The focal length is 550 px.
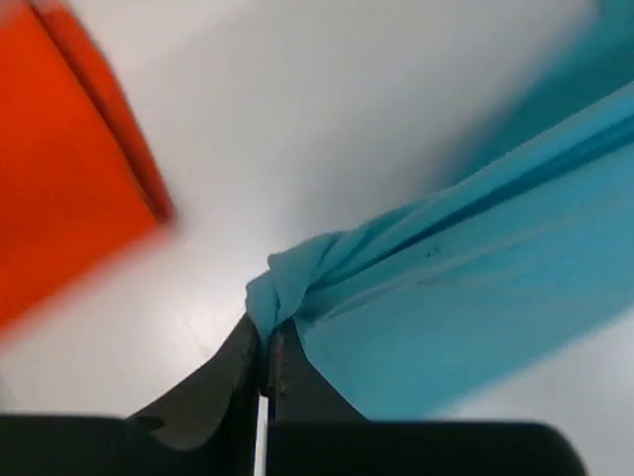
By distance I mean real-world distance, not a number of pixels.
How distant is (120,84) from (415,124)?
221mm

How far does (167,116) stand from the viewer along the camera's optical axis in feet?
1.338

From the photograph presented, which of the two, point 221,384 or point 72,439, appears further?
point 221,384

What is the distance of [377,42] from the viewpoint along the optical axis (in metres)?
0.402

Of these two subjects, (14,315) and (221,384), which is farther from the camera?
(14,315)

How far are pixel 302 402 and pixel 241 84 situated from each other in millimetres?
355

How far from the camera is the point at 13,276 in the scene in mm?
368

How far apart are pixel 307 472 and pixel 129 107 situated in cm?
41.7

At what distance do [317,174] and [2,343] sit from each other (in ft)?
0.927

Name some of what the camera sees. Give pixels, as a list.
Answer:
- cloth (498,266)

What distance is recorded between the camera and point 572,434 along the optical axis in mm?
399

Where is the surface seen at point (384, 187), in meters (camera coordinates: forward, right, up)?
(0.404, 0.049, 0.037)

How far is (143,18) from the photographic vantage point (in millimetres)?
405

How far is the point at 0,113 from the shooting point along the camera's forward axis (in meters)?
0.369

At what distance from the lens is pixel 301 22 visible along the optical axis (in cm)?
40.3

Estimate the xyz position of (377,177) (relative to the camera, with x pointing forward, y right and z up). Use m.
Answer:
(0.404, 0.044, 0.044)

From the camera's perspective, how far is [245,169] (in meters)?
0.408

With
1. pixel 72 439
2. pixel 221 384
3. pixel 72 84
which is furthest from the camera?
pixel 72 84
